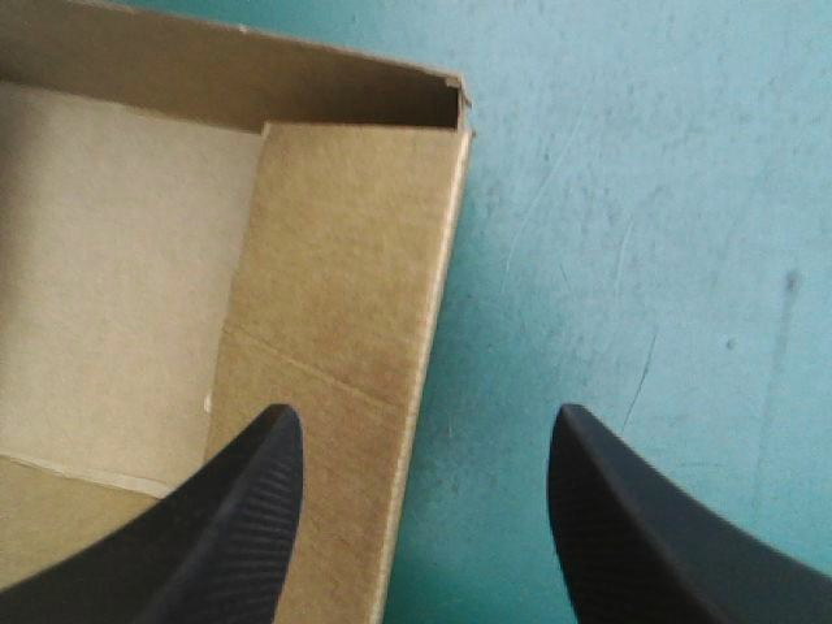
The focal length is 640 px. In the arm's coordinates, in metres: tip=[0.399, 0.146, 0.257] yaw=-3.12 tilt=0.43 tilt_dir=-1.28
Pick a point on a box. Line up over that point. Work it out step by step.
Box: at (229, 200)
Going straight down, the gripper lands at: (460, 371)
Gap right in the picture ≈ -0.109 m
Gap up in the picture ≈ 0.077 m
Picture right, in the arm's axes = (cos(yaw), sin(yaw)) = (cos(-3.12), sin(-3.12)) = (-1.000, -0.022)
Picture up, in the arm's axes = (-sin(yaw), cos(yaw)) = (0.022, -1.000)
Move = gap right × picture right + gap up × picture up = -0.109 × (-1.000, -0.022) + 0.077 × (0.022, -1.000) = (0.111, -0.075) m
New position = tip + move = (0.399, 0.146) + (0.111, -0.075) = (0.510, 0.071) m
Distance to move = √(0.111² + (-0.075)²) = 0.134 m
Already lined up (within 0.02 m)? 0.134 ≥ 0.02, so no
